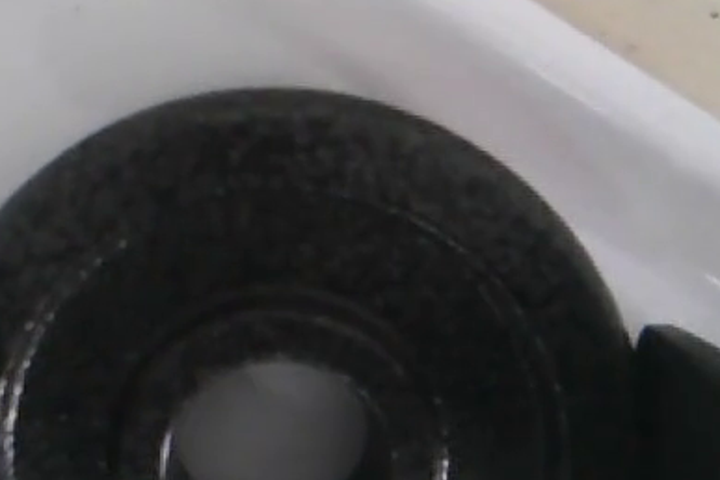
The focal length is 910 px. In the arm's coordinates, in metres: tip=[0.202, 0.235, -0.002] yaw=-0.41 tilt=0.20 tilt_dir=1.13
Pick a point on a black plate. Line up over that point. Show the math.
Black plate: at (108, 313)
Where the gripper would land: (245, 416)
Offset right in the image ≈ -0.017 m
Offset up in the image ≈ 0.018 m
Image right, in the arm's axes = (cos(yaw), sin(yaw)) = (cos(-0.41), sin(-0.41)) = (0.917, -0.399)
Image up, in the arm's axes = (-sin(yaw), cos(yaw)) = (0.399, 0.917)
Move = offset right * image right + offset up * image up = -0.017 * (0.917, -0.399) + 0.018 * (0.399, 0.917) = (-0.008, 0.023) m
Target = tip + move = (0.202, 0.235) + (-0.008, 0.023) = (0.194, 0.258) m
Distance to move = sqrt((-0.008)^2 + 0.023^2) = 0.024 m
Lined up already (within 0.02 m)? 0.024 >= 0.02, so no
